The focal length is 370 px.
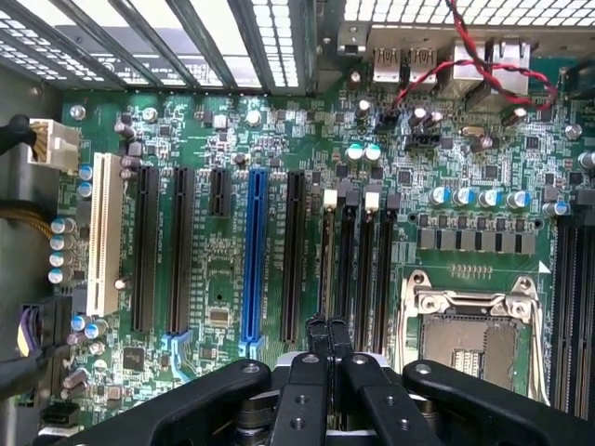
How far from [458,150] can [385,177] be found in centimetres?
4.2

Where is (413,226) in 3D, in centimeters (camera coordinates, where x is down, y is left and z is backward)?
(-0.1, -6.2, -19.5)

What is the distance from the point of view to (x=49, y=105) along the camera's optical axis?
20.1cm

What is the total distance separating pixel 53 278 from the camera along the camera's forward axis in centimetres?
19.5

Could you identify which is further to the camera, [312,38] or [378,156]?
[378,156]

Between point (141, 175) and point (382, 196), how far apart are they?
0.420 ft

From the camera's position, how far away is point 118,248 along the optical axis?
199 millimetres

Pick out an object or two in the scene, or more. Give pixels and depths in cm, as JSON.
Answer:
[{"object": "ram", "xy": [325, 265], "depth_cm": 19.5}]

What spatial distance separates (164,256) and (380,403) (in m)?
0.152

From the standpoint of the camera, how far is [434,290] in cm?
19.3

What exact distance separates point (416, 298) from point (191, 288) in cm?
12.1

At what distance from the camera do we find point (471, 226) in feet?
0.633

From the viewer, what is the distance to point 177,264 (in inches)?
7.60

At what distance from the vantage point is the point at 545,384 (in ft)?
0.625

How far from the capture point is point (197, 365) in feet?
0.661

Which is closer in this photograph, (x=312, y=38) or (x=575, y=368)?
(x=312, y=38)

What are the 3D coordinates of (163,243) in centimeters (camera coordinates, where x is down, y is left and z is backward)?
(0.9, 7.4, -20.1)

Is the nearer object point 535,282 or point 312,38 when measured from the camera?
point 312,38
